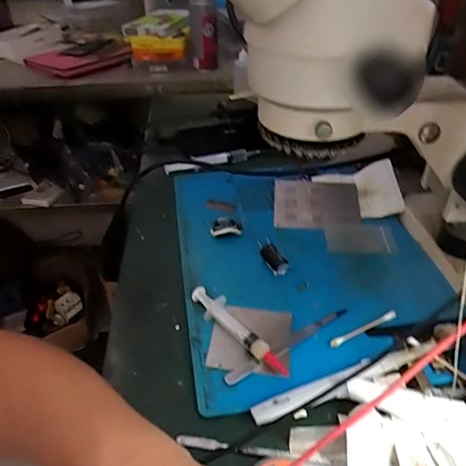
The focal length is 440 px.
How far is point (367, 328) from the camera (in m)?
0.374
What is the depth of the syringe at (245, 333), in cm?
36.9
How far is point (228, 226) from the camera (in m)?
0.479
